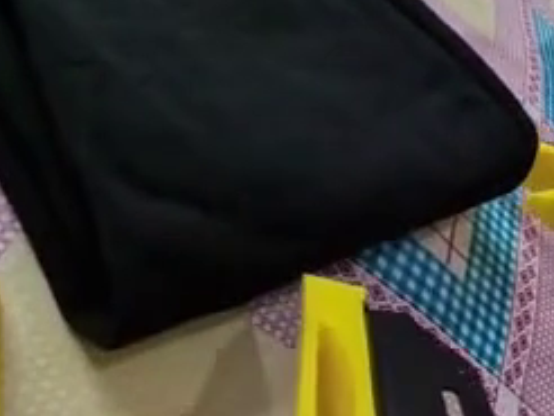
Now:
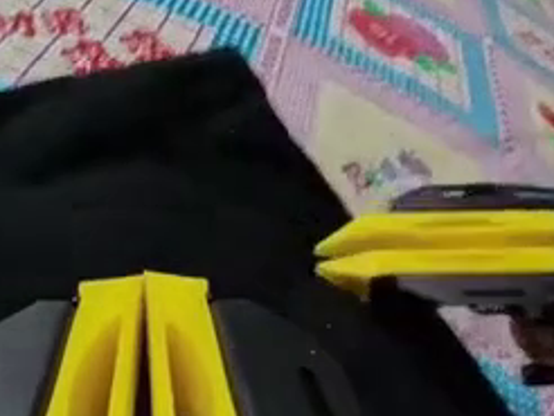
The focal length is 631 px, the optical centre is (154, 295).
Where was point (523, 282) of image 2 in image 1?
moved
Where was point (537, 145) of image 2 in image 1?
out of view
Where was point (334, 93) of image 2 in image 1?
out of view
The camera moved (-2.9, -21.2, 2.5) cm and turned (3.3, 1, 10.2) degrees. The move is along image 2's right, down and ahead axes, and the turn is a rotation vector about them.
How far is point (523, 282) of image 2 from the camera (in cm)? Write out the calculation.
Same point in image 1: it moved, so can't triangulate
Depth by eye ≈ 22.9 cm
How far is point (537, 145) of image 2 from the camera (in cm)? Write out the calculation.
Same point in image 1: out of view, so can't triangulate
Depth by eye ≈ 57.9 cm
